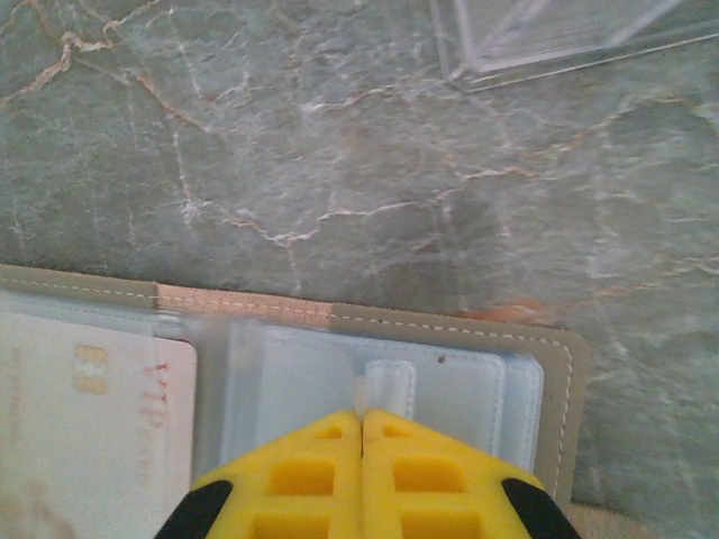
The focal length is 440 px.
The side-to-side move that centers the gripper on the pale credit card is 65 mm to the left.
The forward distance from the fingertips along the gripper's axis to the pale credit card is 12 mm.
